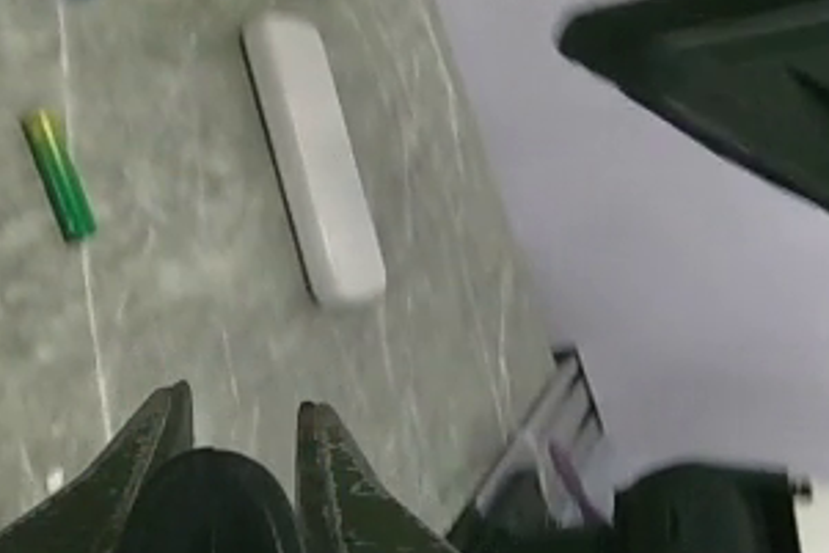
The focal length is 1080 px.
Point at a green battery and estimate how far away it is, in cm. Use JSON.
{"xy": [42, 127], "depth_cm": 34.1}
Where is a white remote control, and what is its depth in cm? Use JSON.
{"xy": [287, 59], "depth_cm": 48.3}
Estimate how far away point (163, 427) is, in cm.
12.6
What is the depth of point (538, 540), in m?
0.550
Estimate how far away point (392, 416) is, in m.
0.522
